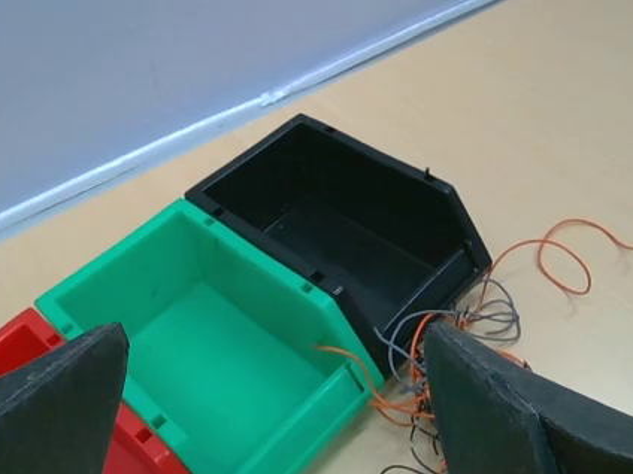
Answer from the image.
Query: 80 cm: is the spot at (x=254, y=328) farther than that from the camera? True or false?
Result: False.
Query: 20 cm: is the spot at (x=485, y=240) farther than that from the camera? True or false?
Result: True.
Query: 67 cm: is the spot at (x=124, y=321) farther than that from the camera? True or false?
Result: False.
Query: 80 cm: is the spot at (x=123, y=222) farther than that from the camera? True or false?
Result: False.
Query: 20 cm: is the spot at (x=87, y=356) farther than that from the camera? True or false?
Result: False.
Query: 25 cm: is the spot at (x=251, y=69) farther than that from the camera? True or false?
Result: True.
